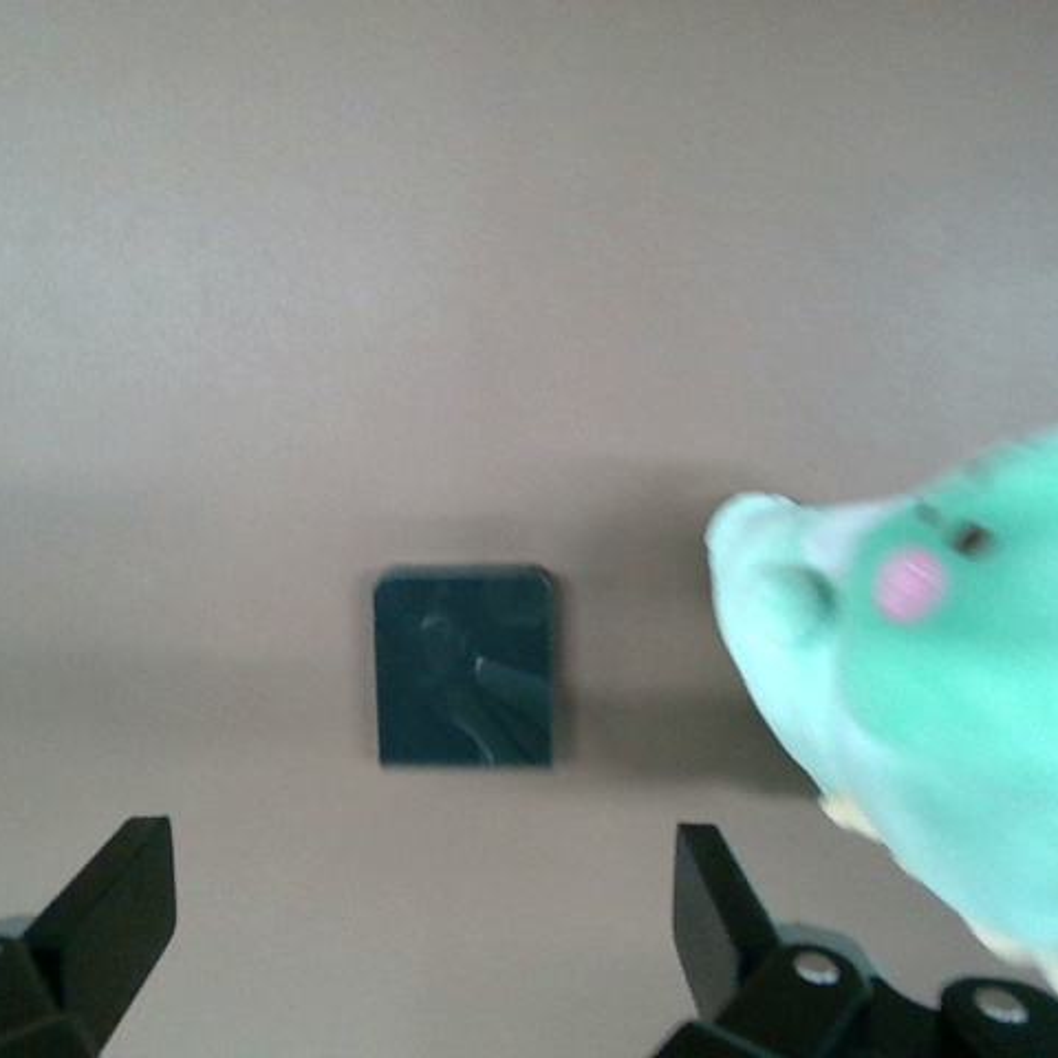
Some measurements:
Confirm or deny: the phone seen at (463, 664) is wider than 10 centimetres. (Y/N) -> N
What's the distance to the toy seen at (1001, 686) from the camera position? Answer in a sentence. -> From where the picture was taken, the toy seen at (1001, 686) is about 17.9 centimetres away.
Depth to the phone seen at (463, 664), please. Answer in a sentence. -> Seen from the camera, the phone seen at (463, 664) lies at a depth of 34.8 centimetres.
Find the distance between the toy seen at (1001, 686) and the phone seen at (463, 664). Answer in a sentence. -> The phone seen at (463, 664) lies at a distance from the toy seen at (1001, 686) of about 20.7 centimetres.
